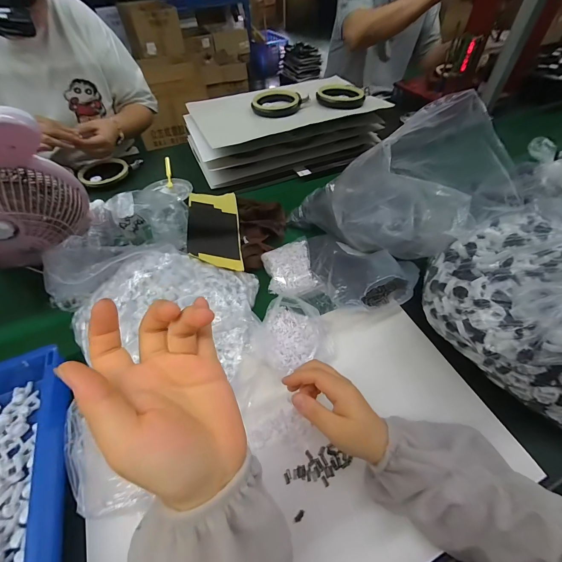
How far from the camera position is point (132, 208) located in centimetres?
55.5

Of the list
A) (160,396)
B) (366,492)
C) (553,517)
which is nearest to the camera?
(160,396)

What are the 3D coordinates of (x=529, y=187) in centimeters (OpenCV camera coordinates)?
(41.8, -15.7, 48.2)

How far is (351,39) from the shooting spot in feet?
3.379

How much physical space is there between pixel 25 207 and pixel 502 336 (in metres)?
0.676

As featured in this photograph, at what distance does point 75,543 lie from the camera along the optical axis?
31.0 cm

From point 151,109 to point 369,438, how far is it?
1.096m

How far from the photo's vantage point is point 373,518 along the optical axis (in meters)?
0.326

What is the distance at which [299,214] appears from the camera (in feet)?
2.017

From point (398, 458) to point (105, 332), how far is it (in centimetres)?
29.4

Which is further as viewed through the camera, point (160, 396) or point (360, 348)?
point (360, 348)

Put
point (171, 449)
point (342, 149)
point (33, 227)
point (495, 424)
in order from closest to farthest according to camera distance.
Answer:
1. point (171, 449)
2. point (495, 424)
3. point (33, 227)
4. point (342, 149)

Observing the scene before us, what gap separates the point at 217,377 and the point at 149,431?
62 mm

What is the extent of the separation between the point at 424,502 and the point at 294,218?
517 millimetres

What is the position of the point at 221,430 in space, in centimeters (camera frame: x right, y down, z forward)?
(-3.9, 9.7, 18.6)

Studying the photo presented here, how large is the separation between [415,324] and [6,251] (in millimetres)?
686

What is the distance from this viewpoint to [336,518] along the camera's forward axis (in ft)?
1.074

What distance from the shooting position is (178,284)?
43.3cm

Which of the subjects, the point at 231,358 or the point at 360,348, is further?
the point at 360,348

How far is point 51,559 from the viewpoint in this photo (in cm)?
29.5

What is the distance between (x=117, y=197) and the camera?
1.817ft

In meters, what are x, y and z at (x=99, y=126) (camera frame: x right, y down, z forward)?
(-0.465, -0.398, 0.735)

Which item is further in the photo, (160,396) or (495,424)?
(495,424)
